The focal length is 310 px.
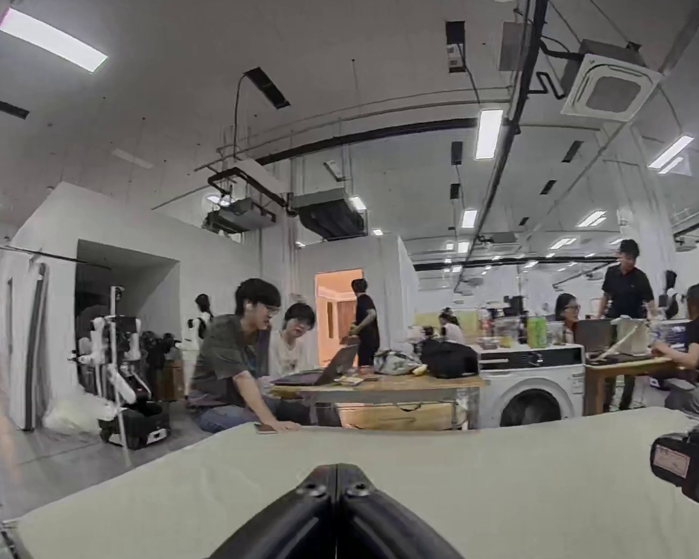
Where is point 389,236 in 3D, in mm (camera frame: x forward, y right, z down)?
(6831, 894, -974)

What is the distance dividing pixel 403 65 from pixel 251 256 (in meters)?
4.866

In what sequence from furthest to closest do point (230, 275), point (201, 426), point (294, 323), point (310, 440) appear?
point (230, 275)
point (294, 323)
point (201, 426)
point (310, 440)

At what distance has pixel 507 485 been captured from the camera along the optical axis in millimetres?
576

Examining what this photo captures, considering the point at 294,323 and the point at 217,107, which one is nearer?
the point at 294,323

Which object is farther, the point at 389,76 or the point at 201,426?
the point at 389,76

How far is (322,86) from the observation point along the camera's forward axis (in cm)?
483.0

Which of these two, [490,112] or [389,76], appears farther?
[389,76]

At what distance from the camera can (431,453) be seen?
0.859 m

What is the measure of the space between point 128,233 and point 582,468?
204.08 inches

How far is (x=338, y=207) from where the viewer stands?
5.640 metres

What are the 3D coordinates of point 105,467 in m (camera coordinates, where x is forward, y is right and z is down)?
(1.559, -1.921, 1.393)

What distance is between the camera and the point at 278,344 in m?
1.991

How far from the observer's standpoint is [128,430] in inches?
75.42

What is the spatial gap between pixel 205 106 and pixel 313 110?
2019 mm

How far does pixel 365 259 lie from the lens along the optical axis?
6.760 m

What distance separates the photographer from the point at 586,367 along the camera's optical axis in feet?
4.055

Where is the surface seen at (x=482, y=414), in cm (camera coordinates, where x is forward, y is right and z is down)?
(133.9, 67.6, 64.6)

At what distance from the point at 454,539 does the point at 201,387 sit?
4.780 feet

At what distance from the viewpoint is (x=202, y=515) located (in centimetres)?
46.9

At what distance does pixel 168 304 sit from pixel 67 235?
2.158 metres

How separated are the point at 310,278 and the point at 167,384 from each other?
381.9 centimetres

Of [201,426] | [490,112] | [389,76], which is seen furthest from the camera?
[389,76]
